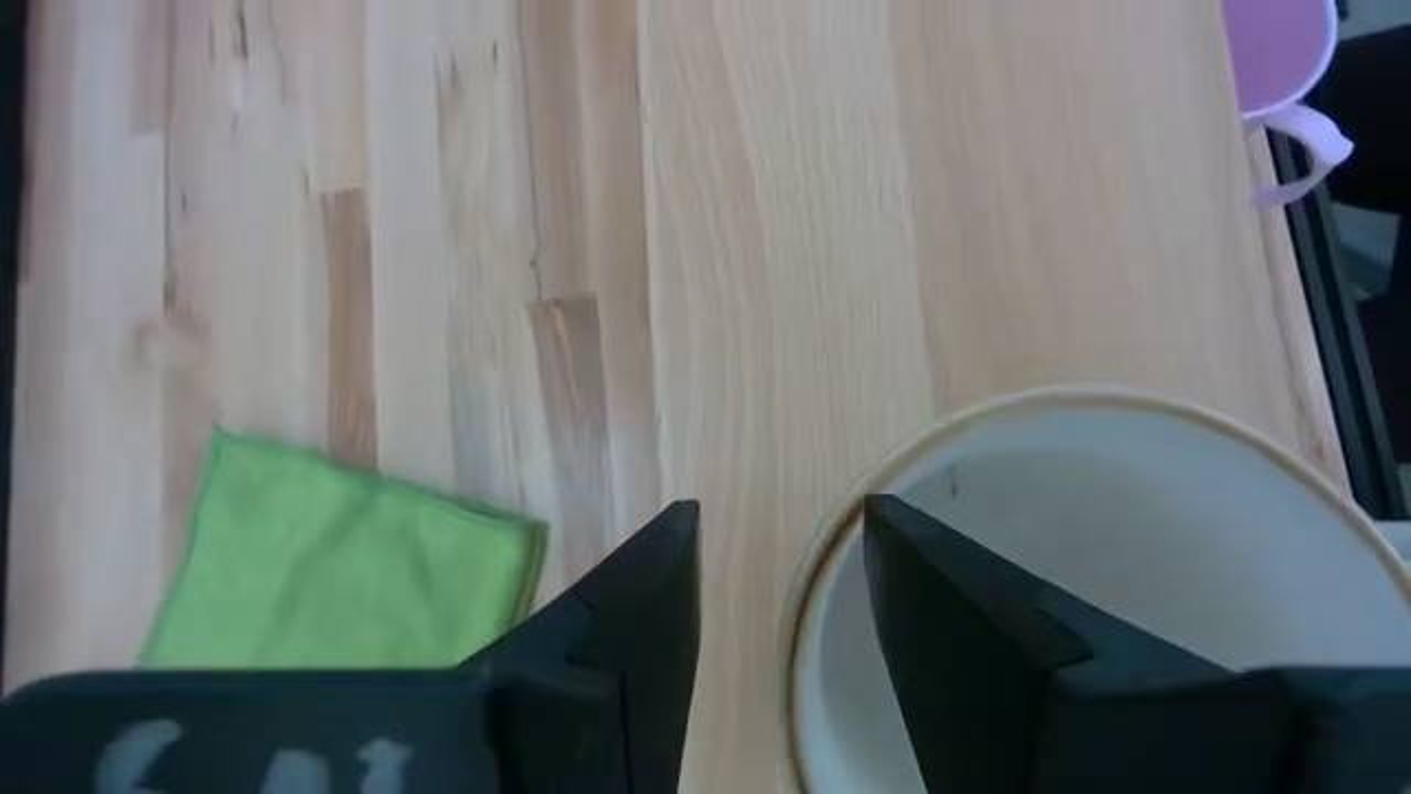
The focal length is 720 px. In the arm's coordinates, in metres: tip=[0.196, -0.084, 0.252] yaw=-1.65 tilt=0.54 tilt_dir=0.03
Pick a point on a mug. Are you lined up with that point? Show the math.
Mug: at (1282, 31)
Spot straight below the gripper: (773, 534)
Offset right in the picture ≈ 0.213 m
Offset up in the picture ≈ 0.201 m
Picture right, in the arm's axes = (cos(yaw), sin(yaw)) = (cos(-1.65), sin(-1.65)) = (-0.079, -0.997)
Picture up, in the arm's axes = (-sin(yaw), cos(yaw)) = (0.997, -0.079)
Move = offset right × picture right + offset up × picture up = 0.213 × (-0.079, -0.997) + 0.201 × (0.997, -0.079) = (0.184, -0.228) m
Target = tip + move = (0.196, -0.084) + (0.184, -0.228) = (0.380, -0.312) m
Distance to move = √(0.184² + (-0.228)²) = 0.293 m
Lined up (within 0.02 m)? 0.293 ≥ 0.02, so no
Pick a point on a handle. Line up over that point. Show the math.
Handle: at (1295, 120)
Spot straight below the gripper: (773, 534)
Offset right in the picture ≈ 0.218 m
Offset up in the picture ≈ 0.167 m
Picture right, in the arm's axes = (cos(yaw), sin(yaw)) = (cos(-1.65), sin(-1.65)) = (-0.079, -0.997)
Picture up, in the arm's axes = (-sin(yaw), cos(yaw)) = (0.997, -0.079)
Move = offset right × picture right + offset up × picture up = 0.218 × (-0.079, -0.997) + 0.167 × (0.997, -0.079) = (0.149, -0.231) m
Target = tip + move = (0.196, -0.084) + (0.149, -0.231) = (0.345, -0.315) m
Distance to move = √(0.149² + (-0.231)²) = 0.275 m
Lined up to begin with (within 0.02 m)? 0.275 ≥ 0.02, so no
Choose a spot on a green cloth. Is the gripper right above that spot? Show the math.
Green cloth: at (345, 572)
Spot straight below the gripper: (773, 534)
Offset right in the picture ≈ -0.223 m
Offset up in the picture ≈ -0.019 m
Picture right, in the arm's axes = (cos(yaw), sin(yaw)) = (cos(-1.65), sin(-1.65)) = (-0.079, -0.997)
Picture up, in the arm's axes = (-sin(yaw), cos(yaw)) = (0.997, -0.079)
Move = offset right × picture right + offset up × picture up = -0.223 × (-0.079, -0.997) + (-0.019) × (0.997, -0.079) = (-0.001, 0.224) m
Target = tip + move = (0.196, -0.084) + (-0.001, 0.224) = (0.195, 0.140) m
Distance to move = √((-0.001)² + 0.224²) = 0.224 m
Lined up (within 0.02 m)? 0.224 ≥ 0.02, so no
